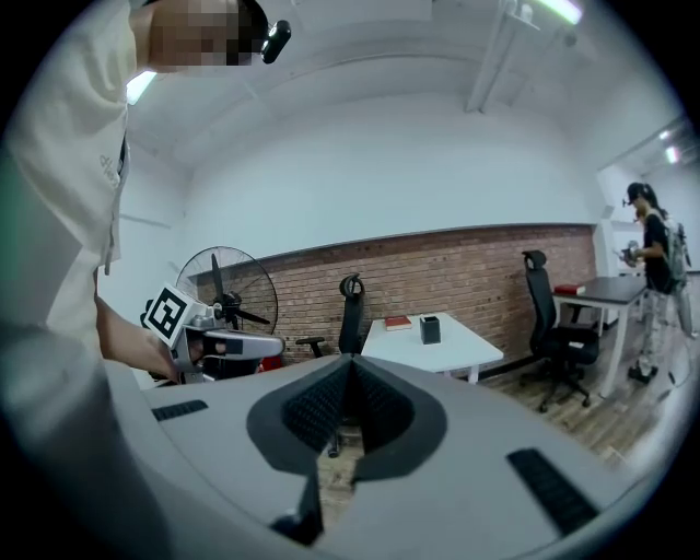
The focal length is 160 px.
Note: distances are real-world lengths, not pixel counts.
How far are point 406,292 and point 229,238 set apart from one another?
1.88 metres

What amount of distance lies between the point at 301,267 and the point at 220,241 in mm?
1071

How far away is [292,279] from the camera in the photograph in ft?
5.03

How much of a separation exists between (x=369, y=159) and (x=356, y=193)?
35.5cm

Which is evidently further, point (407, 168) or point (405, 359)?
point (407, 168)

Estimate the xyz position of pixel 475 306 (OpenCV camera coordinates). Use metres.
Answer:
(1.069, 0.246, 1.210)

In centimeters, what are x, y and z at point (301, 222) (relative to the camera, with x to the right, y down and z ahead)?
(-42.8, -48.6, 137.2)

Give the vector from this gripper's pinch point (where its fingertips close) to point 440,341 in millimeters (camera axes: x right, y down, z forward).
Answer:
(446, 259, 615)

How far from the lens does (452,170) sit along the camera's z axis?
44.31 inches

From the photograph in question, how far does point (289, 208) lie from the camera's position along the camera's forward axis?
1397 millimetres

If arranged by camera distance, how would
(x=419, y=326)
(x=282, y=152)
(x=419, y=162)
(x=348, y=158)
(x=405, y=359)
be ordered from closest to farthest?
(x=405, y=359) → (x=419, y=326) → (x=419, y=162) → (x=348, y=158) → (x=282, y=152)

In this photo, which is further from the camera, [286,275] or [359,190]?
[286,275]

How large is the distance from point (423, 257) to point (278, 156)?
5.794 ft

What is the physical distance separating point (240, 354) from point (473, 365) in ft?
2.38

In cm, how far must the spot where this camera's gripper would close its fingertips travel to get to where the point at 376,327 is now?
111.0

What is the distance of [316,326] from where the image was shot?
1483 millimetres

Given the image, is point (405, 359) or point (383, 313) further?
point (383, 313)

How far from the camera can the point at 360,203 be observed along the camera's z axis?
1.27m

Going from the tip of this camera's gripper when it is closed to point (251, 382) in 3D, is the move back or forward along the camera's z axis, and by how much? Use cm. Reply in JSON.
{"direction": "back", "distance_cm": 3.9}

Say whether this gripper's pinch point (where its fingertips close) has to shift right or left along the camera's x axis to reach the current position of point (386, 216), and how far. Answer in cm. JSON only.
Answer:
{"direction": "right", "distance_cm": 29.1}

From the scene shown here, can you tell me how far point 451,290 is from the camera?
1256mm

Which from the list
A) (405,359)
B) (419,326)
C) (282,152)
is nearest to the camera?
(405,359)

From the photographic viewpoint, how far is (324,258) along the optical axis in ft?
4.83

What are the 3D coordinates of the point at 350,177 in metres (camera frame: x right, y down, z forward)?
(0.002, -0.859, 1.287)

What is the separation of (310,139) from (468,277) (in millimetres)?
1993

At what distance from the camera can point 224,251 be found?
0.92m

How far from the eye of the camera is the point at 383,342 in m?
0.87
